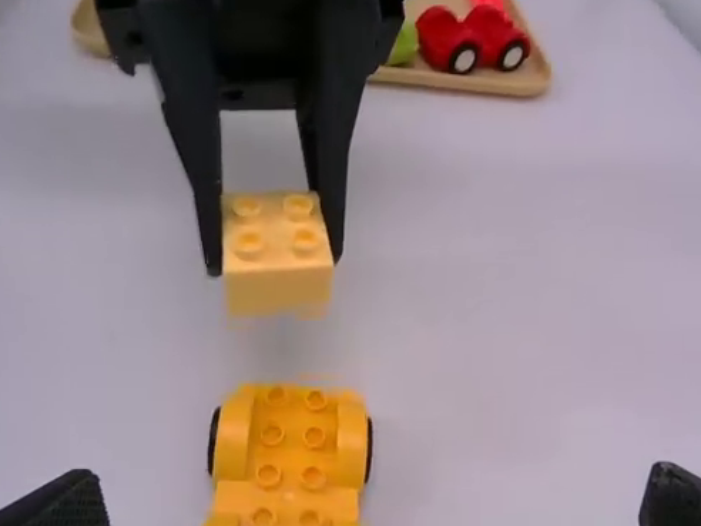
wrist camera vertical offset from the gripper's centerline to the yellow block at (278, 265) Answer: Up: 0.4 inches
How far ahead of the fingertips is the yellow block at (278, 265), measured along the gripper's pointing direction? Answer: 3.0 inches
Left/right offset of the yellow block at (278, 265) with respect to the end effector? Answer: Left: 1.0 inches
